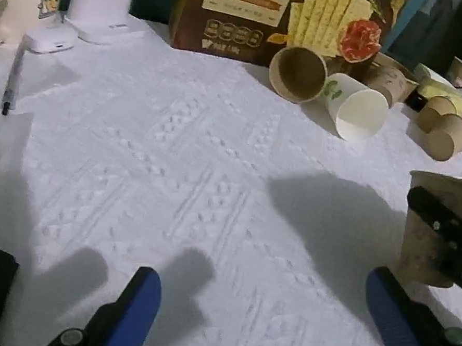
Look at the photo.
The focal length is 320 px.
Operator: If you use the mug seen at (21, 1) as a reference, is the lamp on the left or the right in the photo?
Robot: Right
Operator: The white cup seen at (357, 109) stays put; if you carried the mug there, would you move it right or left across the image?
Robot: Right
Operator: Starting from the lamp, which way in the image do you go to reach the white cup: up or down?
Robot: Down
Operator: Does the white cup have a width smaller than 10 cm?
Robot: Yes
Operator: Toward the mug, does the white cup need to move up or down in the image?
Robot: Up
